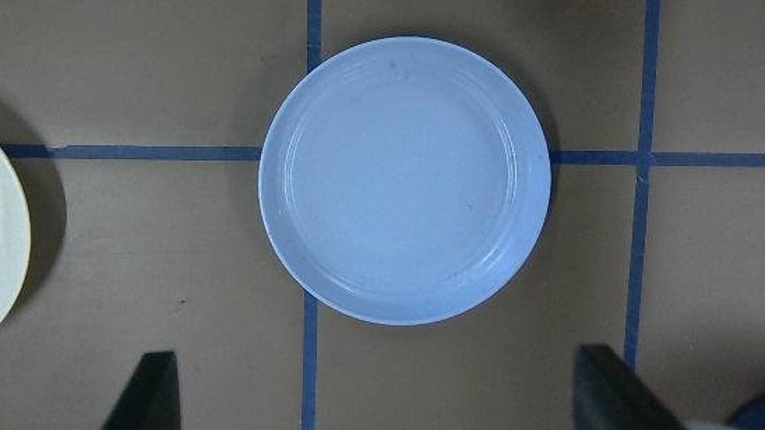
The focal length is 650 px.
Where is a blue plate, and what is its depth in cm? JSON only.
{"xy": [406, 166], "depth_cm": 46.3}
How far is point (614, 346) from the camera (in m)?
0.482
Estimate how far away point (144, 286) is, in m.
0.472
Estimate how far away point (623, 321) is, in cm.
48.0
